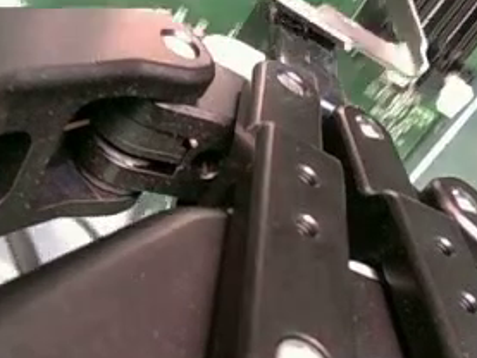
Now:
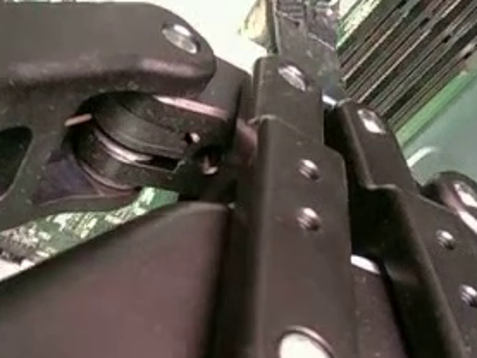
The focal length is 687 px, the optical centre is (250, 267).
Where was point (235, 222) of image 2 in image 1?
on the gripper
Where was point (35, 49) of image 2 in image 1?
moved
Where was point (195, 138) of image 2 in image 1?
moved
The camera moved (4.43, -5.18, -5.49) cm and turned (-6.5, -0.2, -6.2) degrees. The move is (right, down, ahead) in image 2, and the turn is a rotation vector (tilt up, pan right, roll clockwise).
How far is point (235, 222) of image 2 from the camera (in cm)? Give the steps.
In image 1: it moves with the camera, so can't triangulate
Depth ≈ 9.0 cm
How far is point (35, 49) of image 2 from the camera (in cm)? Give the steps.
In image 1: it moved, so can't triangulate
Depth ≈ 9.5 cm
